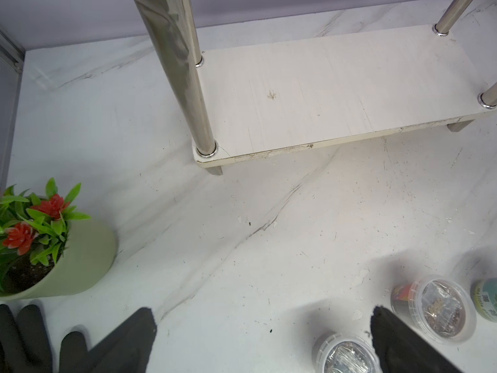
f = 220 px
* **camera depth of the potted red plant:** 8.3 inches
* **lateral correction for the potted red plant:** Left: 8.9 inches
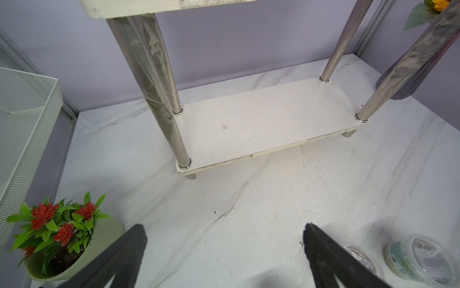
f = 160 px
* **camera depth of the potted plant located at (67, 233):** 9.4 inches
* **lateral correction for the potted plant located at (67, 233):** Left: 9.2 inches
